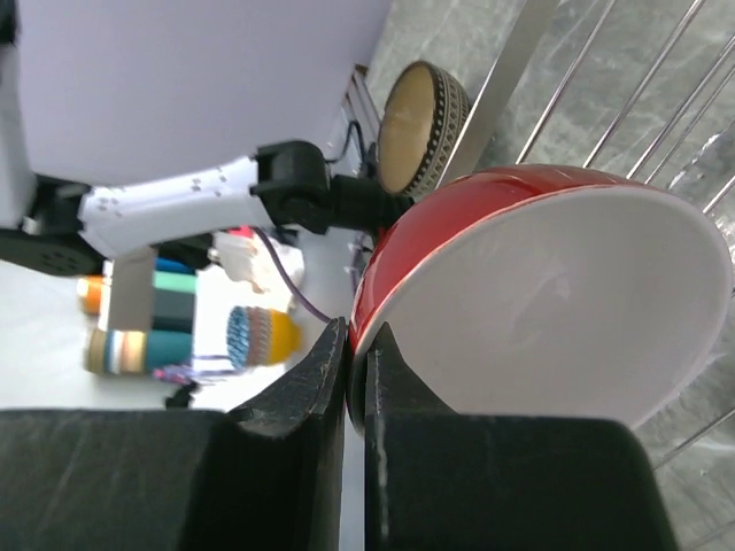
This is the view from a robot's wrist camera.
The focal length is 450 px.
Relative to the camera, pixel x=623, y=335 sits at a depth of 0.162 meters.
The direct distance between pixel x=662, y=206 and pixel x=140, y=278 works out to 1.049 meters.
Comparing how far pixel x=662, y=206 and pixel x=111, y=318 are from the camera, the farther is pixel x=111, y=318.
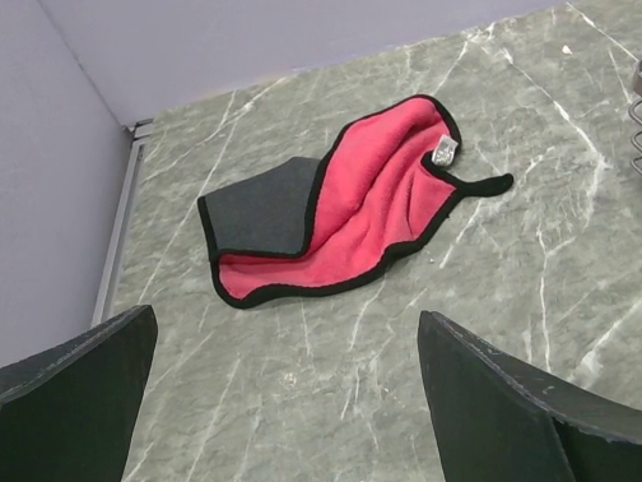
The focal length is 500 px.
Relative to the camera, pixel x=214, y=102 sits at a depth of 0.656 meters.
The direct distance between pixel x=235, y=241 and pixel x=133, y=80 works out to 0.322 meters.
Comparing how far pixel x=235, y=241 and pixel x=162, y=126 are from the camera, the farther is pixel x=162, y=126.
